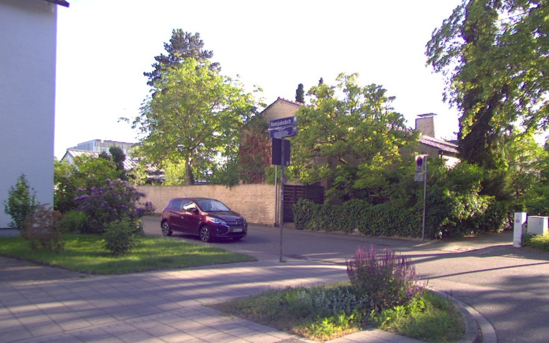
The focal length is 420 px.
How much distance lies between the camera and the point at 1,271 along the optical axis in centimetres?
676

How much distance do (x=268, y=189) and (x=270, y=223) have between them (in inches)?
65.6

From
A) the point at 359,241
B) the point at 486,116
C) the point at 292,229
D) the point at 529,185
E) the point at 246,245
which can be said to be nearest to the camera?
the point at 246,245

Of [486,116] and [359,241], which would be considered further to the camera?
[486,116]

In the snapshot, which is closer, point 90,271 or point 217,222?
point 90,271

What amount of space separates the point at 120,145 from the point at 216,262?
1198 inches

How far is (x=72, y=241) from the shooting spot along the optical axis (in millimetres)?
9504

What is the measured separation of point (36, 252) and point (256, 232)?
36.3ft

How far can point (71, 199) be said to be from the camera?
13.1m

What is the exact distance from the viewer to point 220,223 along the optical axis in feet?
45.3

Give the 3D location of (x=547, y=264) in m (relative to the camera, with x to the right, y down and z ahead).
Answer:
(6.68, 2.22, 10.67)

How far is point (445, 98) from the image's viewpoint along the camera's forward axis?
19232 millimetres

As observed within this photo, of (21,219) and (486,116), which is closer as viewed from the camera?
(21,219)

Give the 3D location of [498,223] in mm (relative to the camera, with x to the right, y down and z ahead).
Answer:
(10654, 2444, 20614)

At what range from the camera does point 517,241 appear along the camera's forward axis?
46.4ft

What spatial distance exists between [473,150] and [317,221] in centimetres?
960

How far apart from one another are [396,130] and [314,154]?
459cm

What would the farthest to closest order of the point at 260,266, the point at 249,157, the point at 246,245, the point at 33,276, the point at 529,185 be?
the point at 529,185 > the point at 249,157 > the point at 246,245 > the point at 260,266 > the point at 33,276

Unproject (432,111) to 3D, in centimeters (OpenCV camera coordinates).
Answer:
(2095, -767, 5808)

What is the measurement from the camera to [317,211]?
19171mm

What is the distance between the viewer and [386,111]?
1980 cm

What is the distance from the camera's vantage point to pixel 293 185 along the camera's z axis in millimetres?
21759

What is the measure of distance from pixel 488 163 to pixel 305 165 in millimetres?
9216
